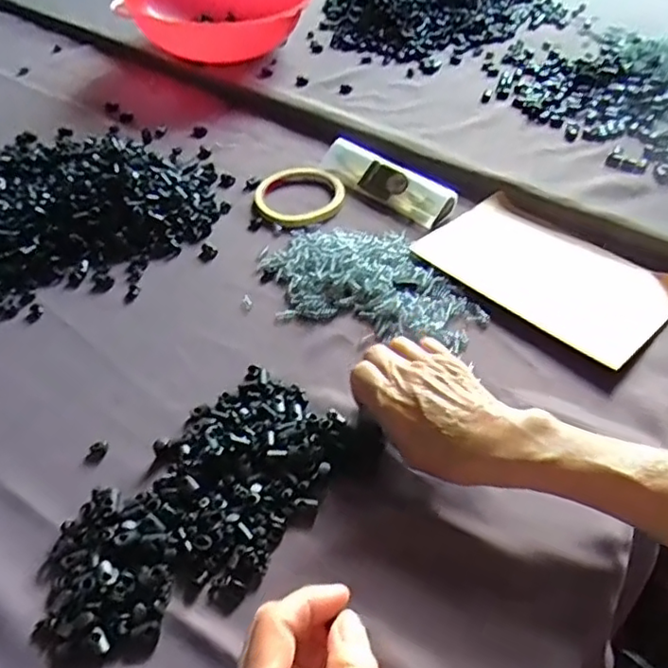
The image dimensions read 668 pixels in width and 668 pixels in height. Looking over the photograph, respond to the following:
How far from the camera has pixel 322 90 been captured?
799mm

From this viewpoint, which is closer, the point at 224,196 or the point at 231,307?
the point at 231,307

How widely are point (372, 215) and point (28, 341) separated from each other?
0.338m

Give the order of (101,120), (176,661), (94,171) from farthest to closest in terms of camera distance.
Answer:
(101,120) → (94,171) → (176,661)

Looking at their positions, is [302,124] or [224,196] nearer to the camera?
[224,196]

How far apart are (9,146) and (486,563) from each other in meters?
0.667

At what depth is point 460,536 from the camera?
37.6 centimetres

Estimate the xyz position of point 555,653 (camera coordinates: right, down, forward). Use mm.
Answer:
(123, 177, 336)

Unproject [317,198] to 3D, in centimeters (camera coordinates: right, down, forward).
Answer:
(-1.8, -14.4, 65.4)

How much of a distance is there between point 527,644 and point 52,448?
0.326 meters

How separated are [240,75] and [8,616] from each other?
70.6 centimetres

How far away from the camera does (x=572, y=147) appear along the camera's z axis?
0.702 meters

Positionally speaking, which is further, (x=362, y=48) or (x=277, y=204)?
(x=362, y=48)

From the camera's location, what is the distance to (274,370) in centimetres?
47.5

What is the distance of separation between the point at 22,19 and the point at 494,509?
1.057 m

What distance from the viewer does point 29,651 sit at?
0.328 m

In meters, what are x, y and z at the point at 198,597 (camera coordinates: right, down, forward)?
(-0.077, 0.150, 0.347)

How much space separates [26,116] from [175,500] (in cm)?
60.2

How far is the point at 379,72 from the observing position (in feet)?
2.769

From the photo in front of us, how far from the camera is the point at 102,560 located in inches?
13.84

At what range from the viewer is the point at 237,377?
0.468m

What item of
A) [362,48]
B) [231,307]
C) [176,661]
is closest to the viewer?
[176,661]

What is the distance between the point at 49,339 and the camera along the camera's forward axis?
0.494 meters
